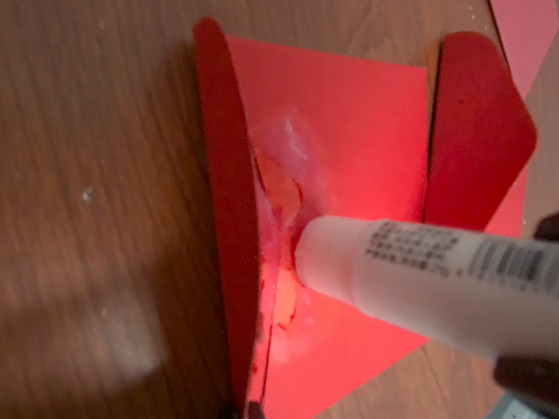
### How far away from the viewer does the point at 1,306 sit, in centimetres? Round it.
6 cm

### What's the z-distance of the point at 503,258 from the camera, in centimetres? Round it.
7 cm

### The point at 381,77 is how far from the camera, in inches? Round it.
5 in

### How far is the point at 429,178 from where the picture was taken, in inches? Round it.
6 in

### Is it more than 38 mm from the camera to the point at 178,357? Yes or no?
yes

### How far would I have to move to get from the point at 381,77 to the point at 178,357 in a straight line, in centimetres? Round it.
12 cm

